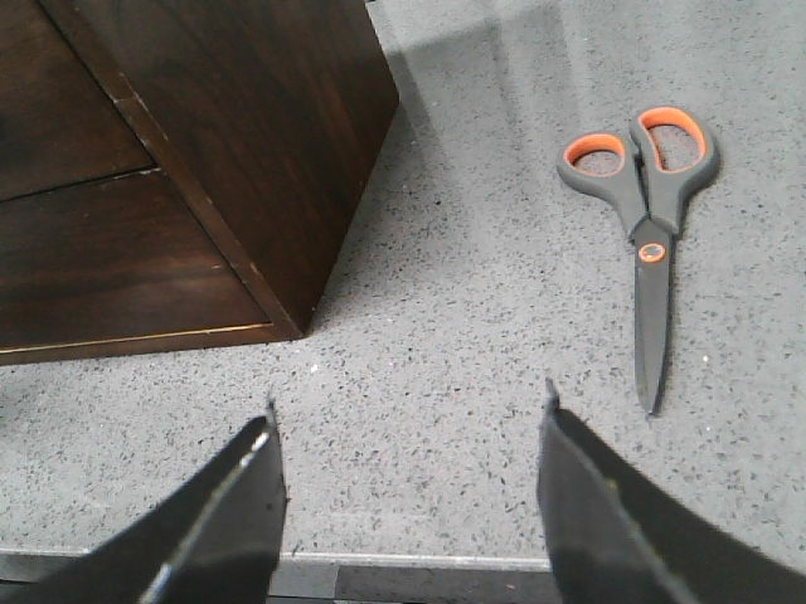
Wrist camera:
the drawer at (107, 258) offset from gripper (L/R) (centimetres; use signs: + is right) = -14.8
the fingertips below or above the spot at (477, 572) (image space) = above
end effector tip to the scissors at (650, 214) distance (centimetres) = 22.5
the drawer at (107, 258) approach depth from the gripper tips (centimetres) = 20.0
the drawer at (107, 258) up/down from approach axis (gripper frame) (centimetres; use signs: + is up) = -2.4
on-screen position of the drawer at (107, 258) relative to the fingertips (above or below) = above
